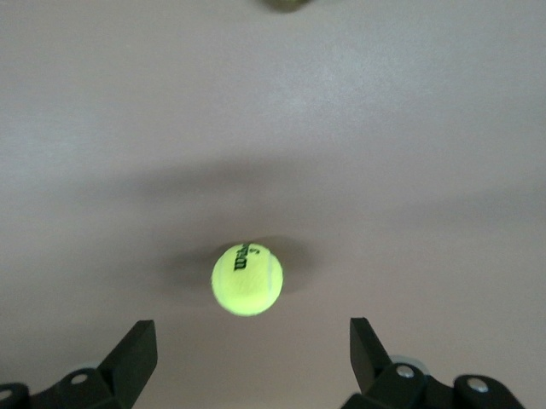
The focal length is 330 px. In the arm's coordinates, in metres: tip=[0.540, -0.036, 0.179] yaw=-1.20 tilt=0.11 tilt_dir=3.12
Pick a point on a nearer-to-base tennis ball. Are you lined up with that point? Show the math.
Nearer-to-base tennis ball: at (247, 274)
Where the gripper would land: (269, 226)
Gap right in the picture ≈ -0.017 m
Gap up in the picture ≈ -0.028 m
Picture right, in the arm's axes = (cos(yaw), sin(yaw)) = (cos(-1.20), sin(-1.20)) = (0.362, -0.932)
Picture up, in the arm's axes = (-sin(yaw), cos(yaw)) = (0.932, 0.362)
Move = gap right · picture right + gap up · picture up = -0.017 · (0.362, -0.932) + (-0.028) · (0.932, 0.362) = (-0.032, 0.006) m
New position = tip + move = (0.540, -0.036) + (-0.032, 0.006) = (0.508, -0.030) m
Distance to move = √((-0.032)² + 0.006²) = 0.033 m
Lined up (within 0.02 m)? 0.033 ≥ 0.02, so no
